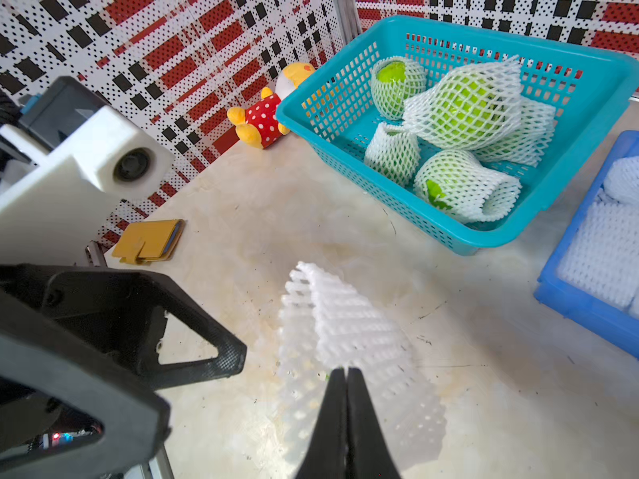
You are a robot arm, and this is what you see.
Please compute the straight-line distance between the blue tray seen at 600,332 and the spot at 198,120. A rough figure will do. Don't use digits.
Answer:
Sixty-nine centimetres.
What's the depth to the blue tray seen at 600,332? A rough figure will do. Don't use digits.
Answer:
Twenty-three centimetres.
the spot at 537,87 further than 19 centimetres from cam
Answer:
Yes.
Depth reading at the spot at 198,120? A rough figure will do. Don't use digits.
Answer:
Fifty-eight centimetres.
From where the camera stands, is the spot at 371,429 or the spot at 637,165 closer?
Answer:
The spot at 371,429.
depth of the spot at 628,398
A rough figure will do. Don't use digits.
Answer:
Twenty-one centimetres.
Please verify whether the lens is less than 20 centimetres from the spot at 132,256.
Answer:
No.
